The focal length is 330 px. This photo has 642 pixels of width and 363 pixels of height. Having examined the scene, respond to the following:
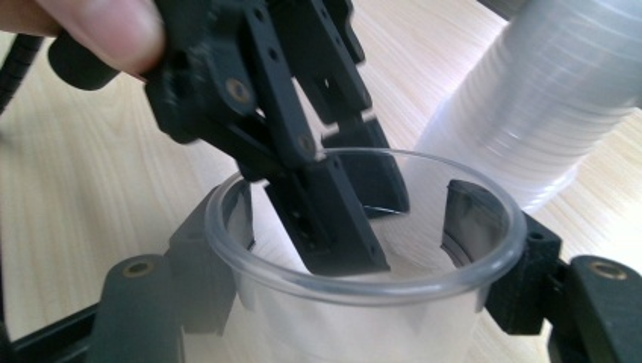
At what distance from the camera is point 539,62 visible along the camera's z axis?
0.389 ft

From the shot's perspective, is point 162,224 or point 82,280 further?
point 162,224

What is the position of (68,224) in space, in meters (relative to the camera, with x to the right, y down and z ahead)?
(-0.148, 0.025, 0.193)

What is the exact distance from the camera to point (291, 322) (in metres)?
0.067

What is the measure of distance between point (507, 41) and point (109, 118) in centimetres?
26.0

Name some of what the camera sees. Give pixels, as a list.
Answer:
- single clear cup (364, 291)

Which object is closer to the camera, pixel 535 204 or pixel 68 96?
pixel 535 204

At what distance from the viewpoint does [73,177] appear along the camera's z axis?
0.212 m

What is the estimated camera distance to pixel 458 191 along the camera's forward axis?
10.5 cm

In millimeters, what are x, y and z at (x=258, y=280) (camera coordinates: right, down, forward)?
(-12, 19, 64)

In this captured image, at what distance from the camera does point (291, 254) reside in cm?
20.3

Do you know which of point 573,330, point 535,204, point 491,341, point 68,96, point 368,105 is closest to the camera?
point 573,330

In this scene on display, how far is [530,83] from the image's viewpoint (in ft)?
0.401

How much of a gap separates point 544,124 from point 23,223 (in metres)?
0.270

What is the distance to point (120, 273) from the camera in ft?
0.203

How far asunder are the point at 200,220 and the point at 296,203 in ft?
0.087

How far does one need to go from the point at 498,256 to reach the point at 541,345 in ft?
0.587

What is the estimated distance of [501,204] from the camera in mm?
85
